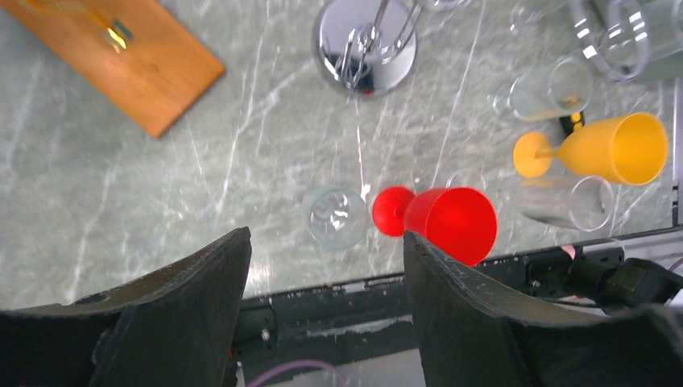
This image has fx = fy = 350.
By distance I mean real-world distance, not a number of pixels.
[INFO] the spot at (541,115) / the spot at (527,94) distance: 4 cm
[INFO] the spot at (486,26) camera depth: 52 cm
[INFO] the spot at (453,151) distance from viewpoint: 53 cm
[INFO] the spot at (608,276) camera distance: 52 cm
